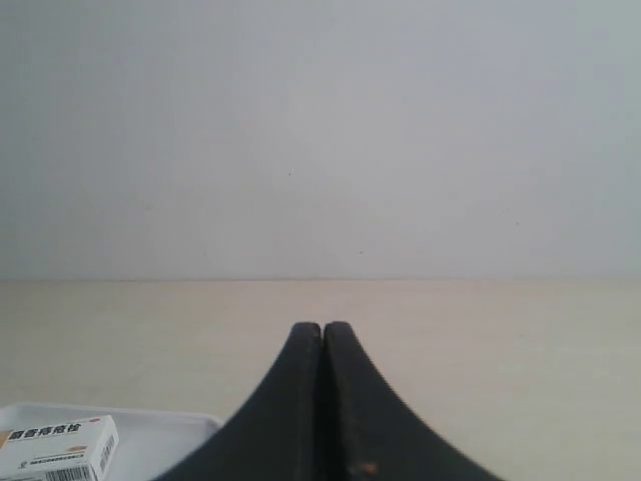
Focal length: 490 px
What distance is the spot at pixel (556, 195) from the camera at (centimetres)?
64.8 cm, roughly.
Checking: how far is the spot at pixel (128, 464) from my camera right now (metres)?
About 0.442 m from the camera.
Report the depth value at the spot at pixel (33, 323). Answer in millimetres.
Approximately 742 mm.
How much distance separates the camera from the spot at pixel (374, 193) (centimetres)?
Around 70.7 cm.
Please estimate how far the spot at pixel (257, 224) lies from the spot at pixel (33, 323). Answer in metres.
I'd say 0.361 m.
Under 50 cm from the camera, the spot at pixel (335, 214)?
no
